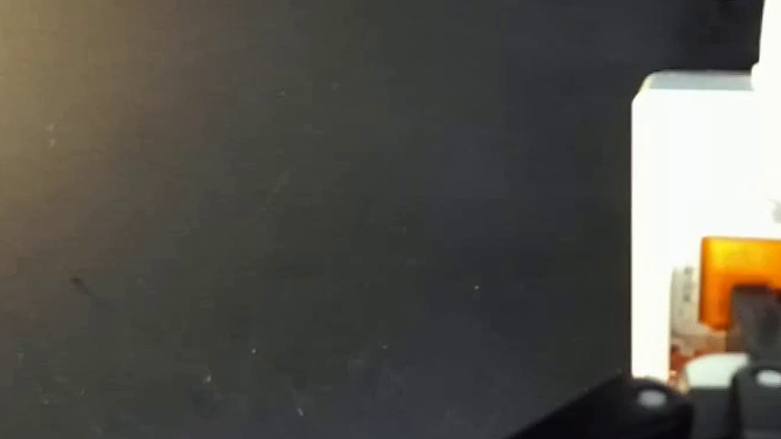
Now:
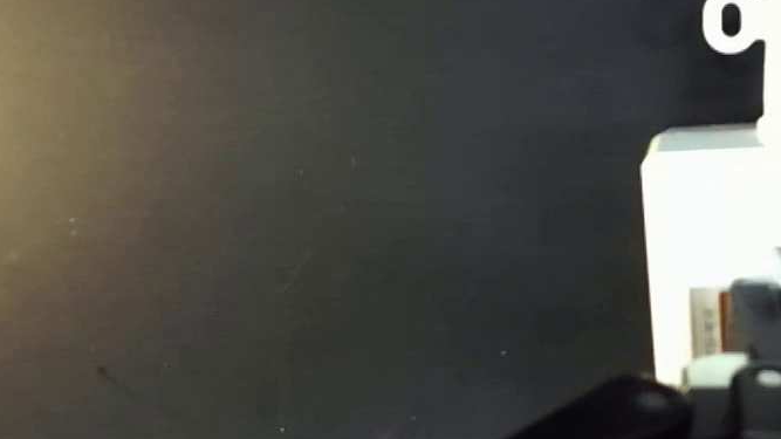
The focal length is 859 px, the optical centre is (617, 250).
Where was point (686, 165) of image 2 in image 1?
[678, 107]
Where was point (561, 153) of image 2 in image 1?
[547, 90]
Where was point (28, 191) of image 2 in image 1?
[8, 95]
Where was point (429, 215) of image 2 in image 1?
[411, 145]
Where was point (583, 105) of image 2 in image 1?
[572, 42]
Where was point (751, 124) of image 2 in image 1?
[745, 71]
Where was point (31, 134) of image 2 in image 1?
[12, 37]
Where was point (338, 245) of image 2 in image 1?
[319, 169]
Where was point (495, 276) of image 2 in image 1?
[475, 210]
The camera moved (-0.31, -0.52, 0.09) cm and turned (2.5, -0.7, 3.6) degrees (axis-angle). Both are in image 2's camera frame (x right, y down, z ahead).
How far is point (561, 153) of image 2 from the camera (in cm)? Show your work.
In image 1: (547, 90)
Lens distortion: small
With the camera's turn undone = (547, 90) rotated by (-2.5, 0.7, -3.6) degrees = (549, 133)
Disparity in y = 133 - 153 = -20 px
Pixels from centre = 133 - 250 = -117 px
Depth = (focal length * move down - pixels from centre * move ahead) / disparity = (859 * (-0.52) - (-117) * 0.09) / (-20) = (-446.68 - (-10.53)) / (-20) = -436.15 / (-20) = 21.8 cm
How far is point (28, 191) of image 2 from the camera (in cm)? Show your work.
In image 1: (8, 95)
Lens distortion: small
With the camera's turn undone = (8, 95) rotated by (-2.5, 0.7, -3.6) degrees = (20, 172)
Disparity in y = 172 - 191 = -19 px
Pixels from centre = 172 - 250 = -78 px
Depth = (focal length * move down - pixels from centre * move ahead) / disparity = (859 * (-0.52) - (-78) * 0.09) / (-19) = (-446.68 - (-7.02)) / (-19) = -439.66 / (-19) = 23.1 cm
